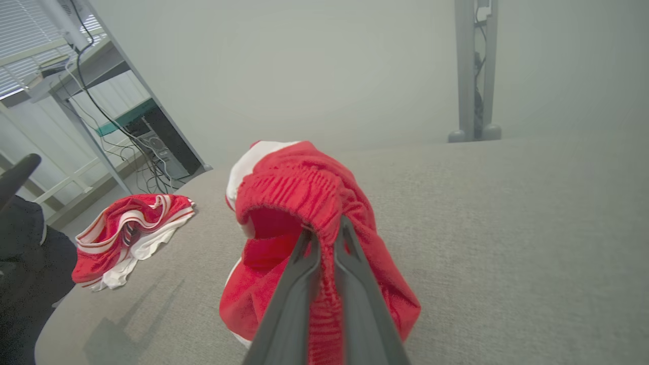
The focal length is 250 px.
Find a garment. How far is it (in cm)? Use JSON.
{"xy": [136, 224], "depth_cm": 41.8}
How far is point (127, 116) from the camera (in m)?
1.41
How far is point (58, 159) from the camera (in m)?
2.01
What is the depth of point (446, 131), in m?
0.63
